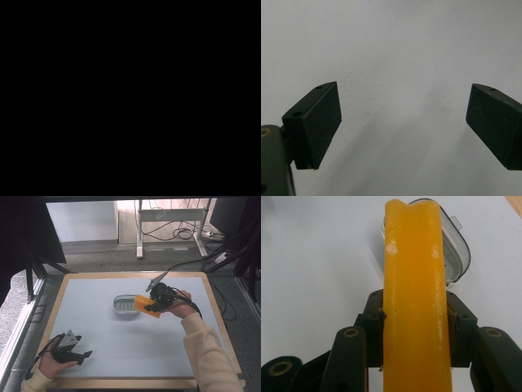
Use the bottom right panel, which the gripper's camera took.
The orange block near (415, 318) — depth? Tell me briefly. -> The orange block near (415, 318) appears at a camera distance of 80 mm.
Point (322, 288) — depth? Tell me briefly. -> Point (322, 288) appears at a camera distance of 249 mm.
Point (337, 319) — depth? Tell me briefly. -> Point (337, 319) appears at a camera distance of 237 mm.
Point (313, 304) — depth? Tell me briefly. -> Point (313, 304) appears at a camera distance of 242 mm.
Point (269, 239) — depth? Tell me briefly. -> Point (269, 239) appears at a camera distance of 268 mm.
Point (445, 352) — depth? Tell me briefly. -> Point (445, 352) appears at a camera distance of 77 mm.
